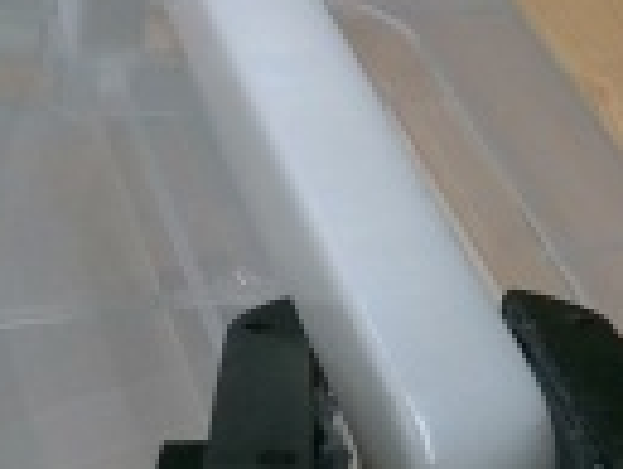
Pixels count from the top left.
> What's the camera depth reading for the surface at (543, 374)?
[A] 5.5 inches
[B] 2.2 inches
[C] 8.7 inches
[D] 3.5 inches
[D] 3.5 inches
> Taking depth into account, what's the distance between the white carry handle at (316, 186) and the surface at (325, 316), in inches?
0.6 inches.
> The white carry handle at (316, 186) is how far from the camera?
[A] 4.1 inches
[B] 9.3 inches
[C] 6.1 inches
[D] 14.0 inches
[A] 4.1 inches
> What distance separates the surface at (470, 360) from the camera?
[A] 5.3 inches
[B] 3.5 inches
[B] 3.5 inches
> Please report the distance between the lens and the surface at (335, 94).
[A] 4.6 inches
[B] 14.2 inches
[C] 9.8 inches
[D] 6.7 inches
[A] 4.6 inches
